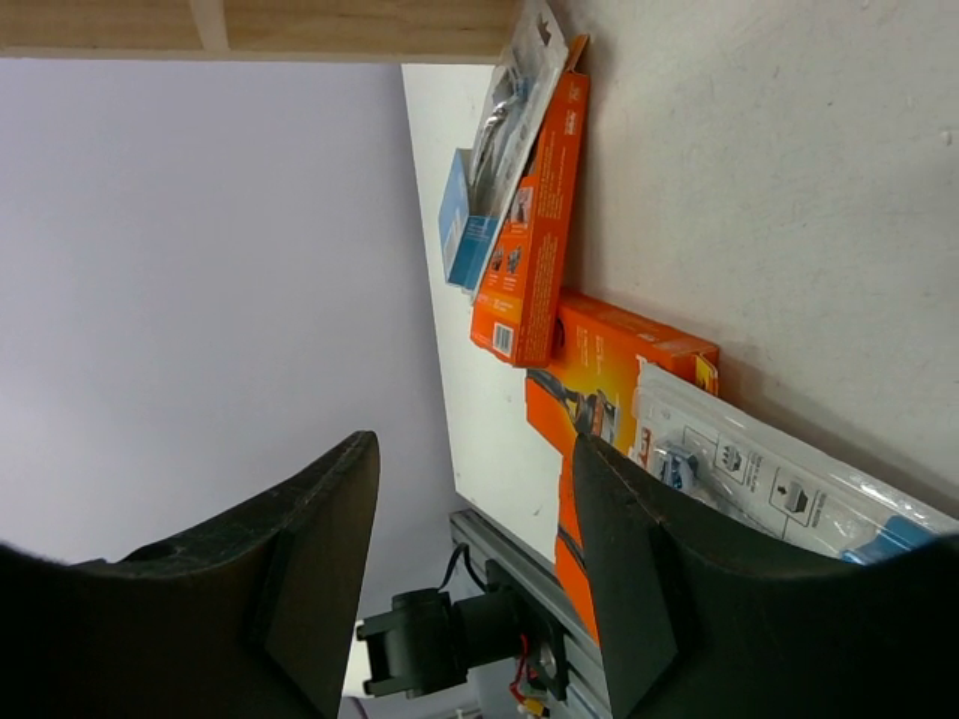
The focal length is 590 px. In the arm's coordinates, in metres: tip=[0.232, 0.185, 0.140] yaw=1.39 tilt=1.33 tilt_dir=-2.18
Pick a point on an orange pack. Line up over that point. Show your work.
Orange pack: at (585, 393)
Spot straight below the gripper: (892, 370)
Gap right in the image ≈ -0.150 m
Gap up in the image ≈ -0.086 m
Image right, in the arm's axes = (cos(yaw), sin(yaw)) = (cos(1.39), sin(1.39)) = (0.180, 0.984)
Image up, in the arm's axes = (-sin(yaw), cos(yaw)) = (-0.984, 0.180)
Move = gap right * image right + gap up * image up = -0.150 * (0.180, 0.984) + (-0.086) * (-0.984, 0.180) = (0.058, -0.163) m
New position = tip + move = (0.232, 0.185) + (0.058, -0.163) = (0.290, 0.022) m
Length of the move = sqrt(0.058^2 + (-0.163)^2) = 0.173 m
Lined up already (within 0.02 m)? 0.173 >= 0.02, so no
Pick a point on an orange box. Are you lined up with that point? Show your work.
Orange box: at (514, 310)
Spot straight below the gripper: (892, 370)
Gap right in the image ≈ -0.199 m
Gap up in the image ≈ -0.051 m (measured in the arm's xy plane; from this camera angle, the point appears above the landing spot)
Image right, in the arm's axes = (cos(yaw), sin(yaw)) = (cos(1.39), sin(1.39)) = (0.180, 0.984)
Image up, in the arm's axes = (-sin(yaw), cos(yaw)) = (-0.984, 0.180)
Move = gap right * image right + gap up * image up = -0.199 * (0.180, 0.984) + (-0.051) * (-0.984, 0.180) = (0.014, -0.205) m
New position = tip + move = (0.232, 0.185) + (0.014, -0.205) = (0.246, -0.020) m
Length of the move = sqrt(0.014^2 + (-0.205)^2) = 0.205 m
Lined up (within 0.02 m)? 0.205 >= 0.02, so no
